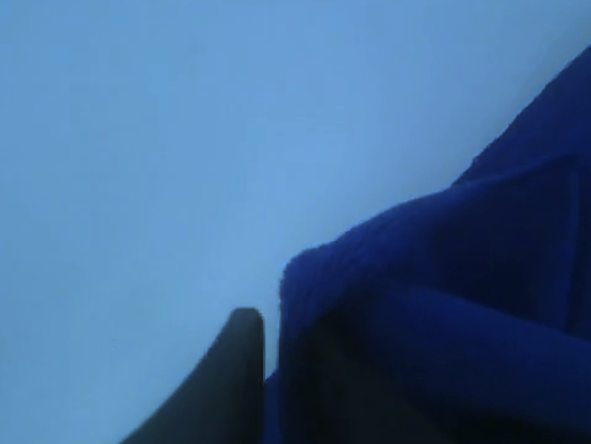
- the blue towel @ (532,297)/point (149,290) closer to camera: blue towel @ (532,297)
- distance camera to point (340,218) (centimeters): 19.6
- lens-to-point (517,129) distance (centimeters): 18.2
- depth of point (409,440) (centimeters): 7.6
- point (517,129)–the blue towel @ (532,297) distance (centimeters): 5.0
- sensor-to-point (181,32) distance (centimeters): 23.6
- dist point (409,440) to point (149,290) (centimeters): 15.2
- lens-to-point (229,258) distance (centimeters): 20.6
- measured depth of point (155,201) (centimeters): 22.1
